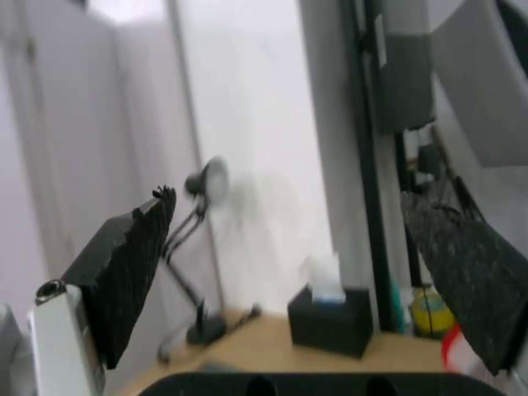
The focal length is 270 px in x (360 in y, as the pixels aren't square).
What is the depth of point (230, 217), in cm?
103.6
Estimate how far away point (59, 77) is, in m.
0.950
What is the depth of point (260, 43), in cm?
82.7
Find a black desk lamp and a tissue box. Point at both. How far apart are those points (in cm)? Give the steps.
Black desk lamp: pixel (208, 186), depth: about 79.5 cm
Tissue box: pixel (334, 328), depth: about 67.8 cm
Gap in the image plane: about 44.1 cm
Depth gap = 79.5 - 67.8 = 11.7 cm
Total distance = sqrt(gap in the image plane^2 + depth gap^2) = sqrt(44.1^2 + 11.7^2) = 45.6 cm
